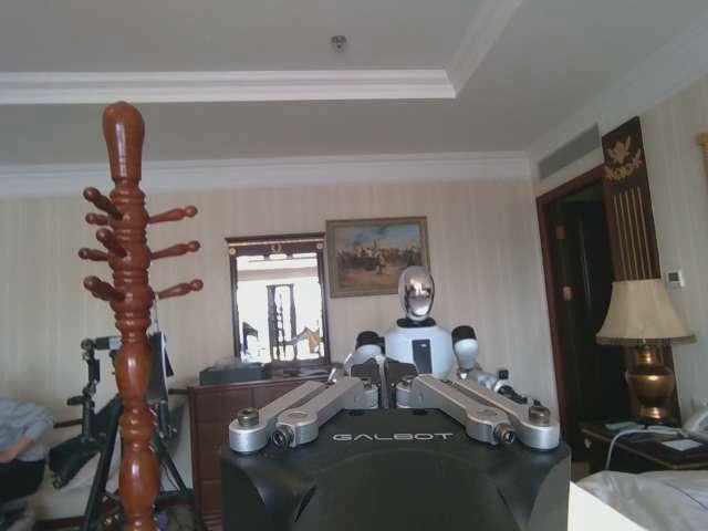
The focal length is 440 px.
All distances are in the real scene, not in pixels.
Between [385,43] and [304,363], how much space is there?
218.9 centimetres

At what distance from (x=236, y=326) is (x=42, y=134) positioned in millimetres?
1739

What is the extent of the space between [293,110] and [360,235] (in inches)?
45.25

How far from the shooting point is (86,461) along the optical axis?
2569 mm

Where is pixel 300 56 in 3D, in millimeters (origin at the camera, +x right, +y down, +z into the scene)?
(-299, -1143, 2310)

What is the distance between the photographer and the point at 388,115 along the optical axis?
2.828 metres

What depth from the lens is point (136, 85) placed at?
7.742 feet

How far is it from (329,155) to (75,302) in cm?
219.6

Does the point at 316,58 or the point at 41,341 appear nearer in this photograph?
the point at 316,58

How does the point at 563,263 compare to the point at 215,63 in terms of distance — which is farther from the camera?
the point at 563,263

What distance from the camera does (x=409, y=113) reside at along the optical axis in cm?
281.3

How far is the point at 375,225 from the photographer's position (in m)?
3.482

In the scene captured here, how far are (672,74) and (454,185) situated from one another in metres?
1.621

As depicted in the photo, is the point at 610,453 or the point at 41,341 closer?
the point at 610,453

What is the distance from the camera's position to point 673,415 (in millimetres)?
2247

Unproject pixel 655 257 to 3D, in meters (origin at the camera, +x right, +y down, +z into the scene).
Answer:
(1.682, -0.080, 2.433)

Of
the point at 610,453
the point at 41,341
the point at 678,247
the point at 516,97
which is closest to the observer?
the point at 610,453

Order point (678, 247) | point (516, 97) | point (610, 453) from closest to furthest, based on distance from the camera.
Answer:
point (610, 453), point (678, 247), point (516, 97)

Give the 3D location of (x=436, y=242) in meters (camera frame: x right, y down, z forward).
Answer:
(0.649, -0.232, 3.543)

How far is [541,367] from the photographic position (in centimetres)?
352.2

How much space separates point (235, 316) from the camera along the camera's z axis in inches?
127.68

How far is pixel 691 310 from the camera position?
2.224 meters

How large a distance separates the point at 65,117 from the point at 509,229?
3204mm
